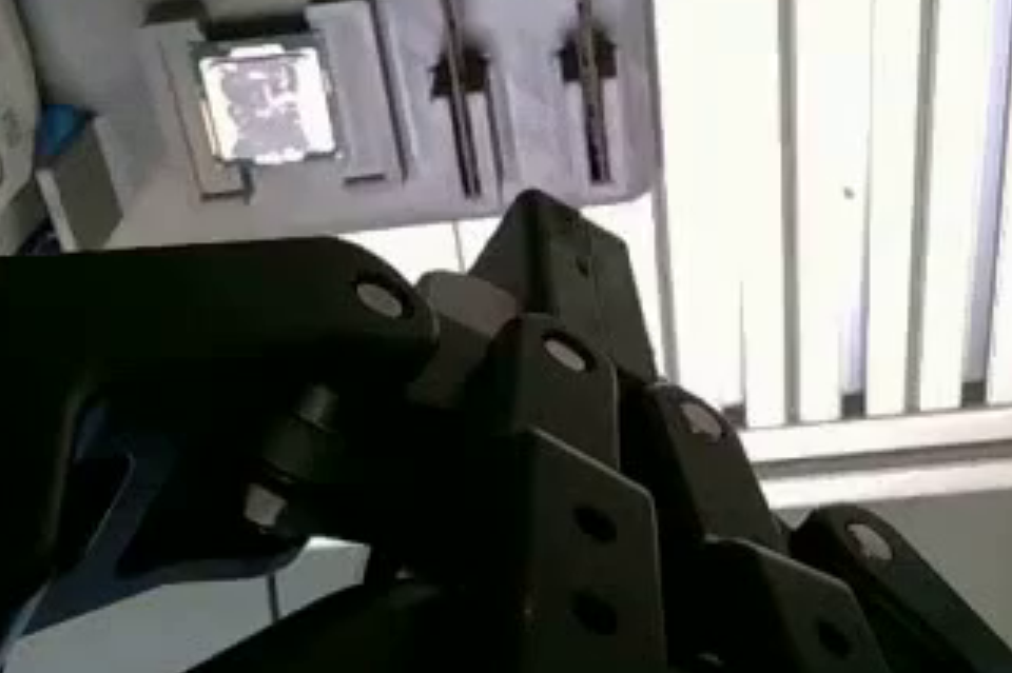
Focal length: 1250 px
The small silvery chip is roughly 3cm across.
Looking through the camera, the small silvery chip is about 34cm away.
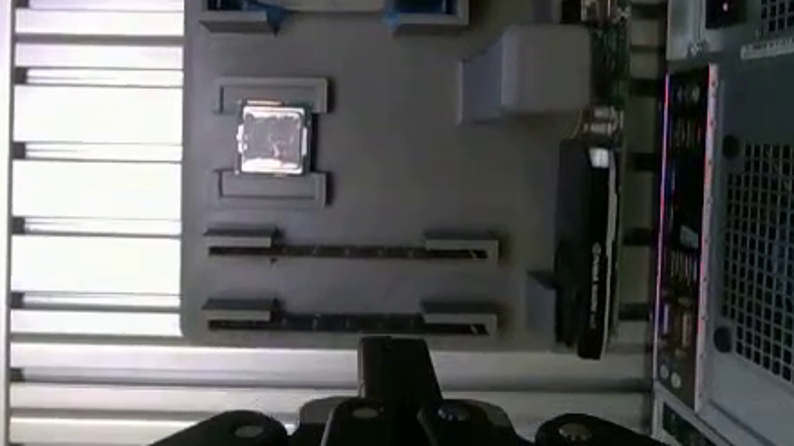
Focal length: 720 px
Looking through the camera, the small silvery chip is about 35cm away.
